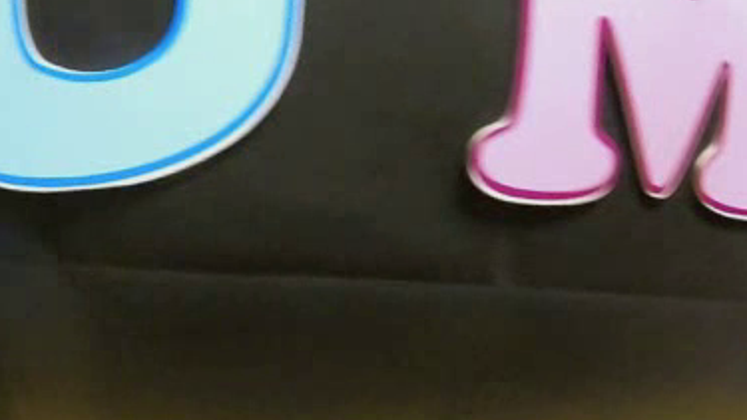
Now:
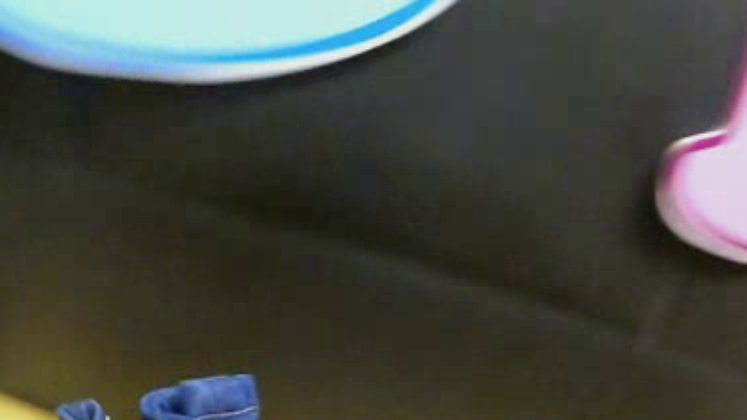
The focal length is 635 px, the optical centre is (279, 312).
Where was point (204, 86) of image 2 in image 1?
[115, 181]
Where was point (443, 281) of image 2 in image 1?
[335, 283]
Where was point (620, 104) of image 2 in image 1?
[426, 116]
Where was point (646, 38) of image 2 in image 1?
[431, 61]
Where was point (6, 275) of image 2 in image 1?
[7, 353]
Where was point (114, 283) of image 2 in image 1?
[92, 341]
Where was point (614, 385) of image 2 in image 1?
[507, 331]
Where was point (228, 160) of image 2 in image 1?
[148, 230]
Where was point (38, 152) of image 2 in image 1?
[7, 253]
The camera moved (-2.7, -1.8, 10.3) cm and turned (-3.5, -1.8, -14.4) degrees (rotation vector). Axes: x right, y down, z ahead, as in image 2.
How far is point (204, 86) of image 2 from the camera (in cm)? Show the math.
Same point in image 1: (115, 181)
Lens distortion: too large to triangulate
Estimated depth: about 29.1 cm
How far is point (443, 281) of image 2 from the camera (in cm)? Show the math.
Same point in image 1: (335, 283)
Lens distortion: small
Without the rotation = (335, 283) rotated by (3.5, 1.8, 14.4) degrees = (366, 262)
Shift in x = 366 - 443 = -77 px
Pixels from centre = 366 - 279 = 87 px
Depth = (focal length * move right - pixels from centre * move ahead) / shift = (635 * (-2.7) - 87 * 10.3) / (-77) = (-1714.5 - 896.1) / (-77) = -2610.6 / (-77) = 33.9 cm
